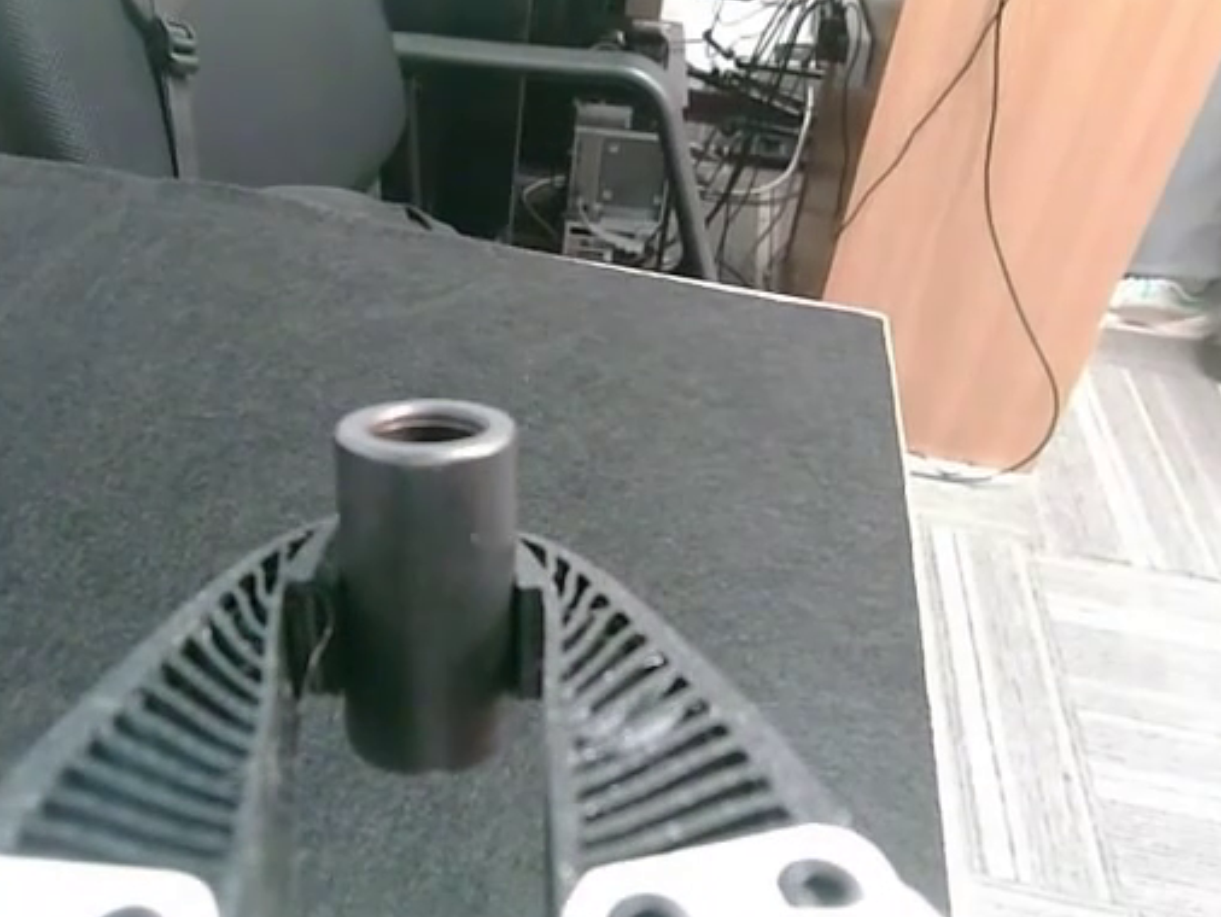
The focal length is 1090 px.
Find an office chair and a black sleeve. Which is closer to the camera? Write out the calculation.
Office chair: at (288, 6), depth ≈ 66.7 cm
Black sleeve: at (423, 515), depth ≈ 11.1 cm
Depths: 11.1 < 66.7
Closer to the camera: black sleeve
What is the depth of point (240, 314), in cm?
36.0
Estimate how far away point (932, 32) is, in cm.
103.4
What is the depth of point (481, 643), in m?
0.117
